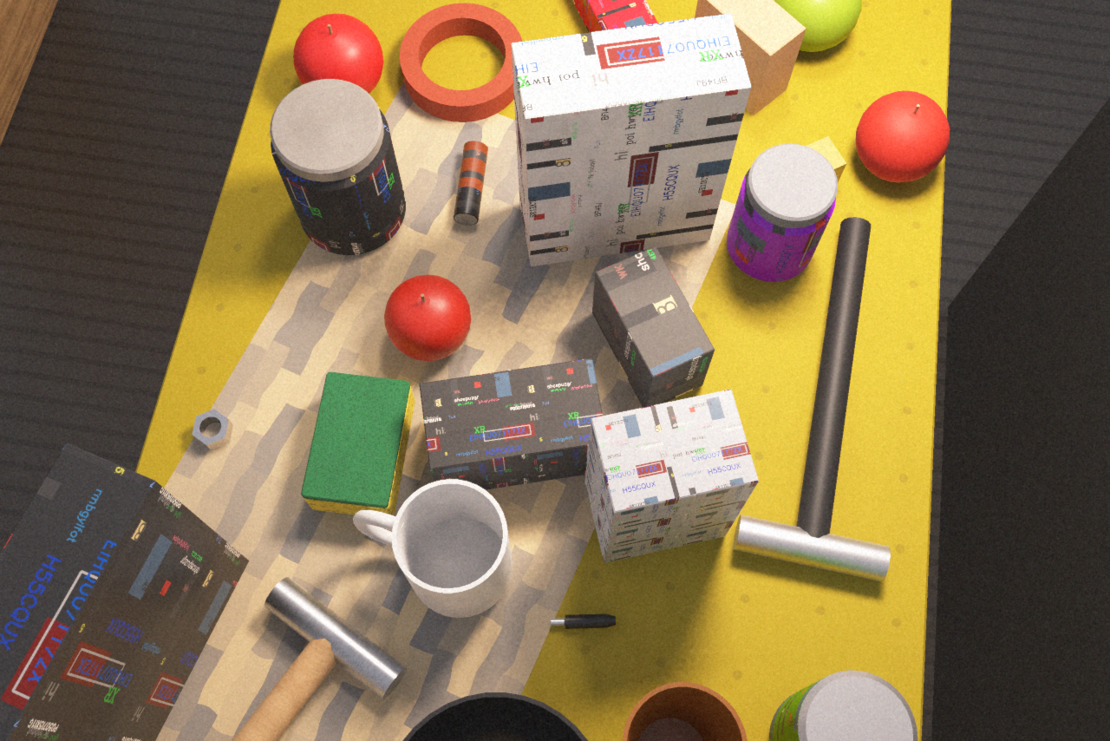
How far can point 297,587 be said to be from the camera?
0.823 m

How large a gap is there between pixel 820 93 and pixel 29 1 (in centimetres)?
157.1

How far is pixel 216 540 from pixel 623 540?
10.95 inches

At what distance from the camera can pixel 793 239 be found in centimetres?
86.1

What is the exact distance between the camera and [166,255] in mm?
1898

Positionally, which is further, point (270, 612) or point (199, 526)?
point (270, 612)

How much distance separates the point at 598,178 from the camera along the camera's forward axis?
82.7cm

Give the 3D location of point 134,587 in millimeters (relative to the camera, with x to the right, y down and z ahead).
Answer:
(-249, 129, 676)

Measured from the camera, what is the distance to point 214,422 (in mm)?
890

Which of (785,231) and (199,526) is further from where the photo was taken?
(785,231)

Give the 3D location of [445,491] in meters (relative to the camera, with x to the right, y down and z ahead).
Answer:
(-0.076, 0.084, 0.788)

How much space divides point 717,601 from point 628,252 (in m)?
0.294

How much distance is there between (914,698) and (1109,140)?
79.5 centimetres

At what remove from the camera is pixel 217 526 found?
0.860 m

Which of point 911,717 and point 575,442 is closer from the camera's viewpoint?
point 911,717

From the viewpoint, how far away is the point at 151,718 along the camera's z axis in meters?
0.779

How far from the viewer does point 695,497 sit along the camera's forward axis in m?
0.720
